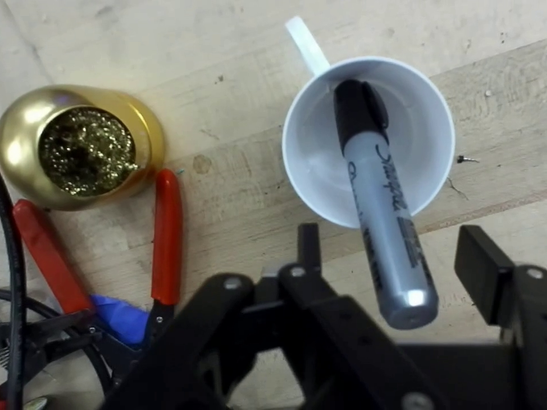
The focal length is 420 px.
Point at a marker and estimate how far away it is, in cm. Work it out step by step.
Pixel: (386, 188)
Opposite edges: (356, 211), (404, 197)
Size in the image = √((404 − 356)² + (211 − 197)²) = 50 px
Real size ≈ 2.0 cm
Distance from the camera = focal length × real size / size in the image = 420 × 2.0 / 50 = 16.8 cm
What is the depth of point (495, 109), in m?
0.25
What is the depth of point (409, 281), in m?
0.14
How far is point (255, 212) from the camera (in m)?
0.27
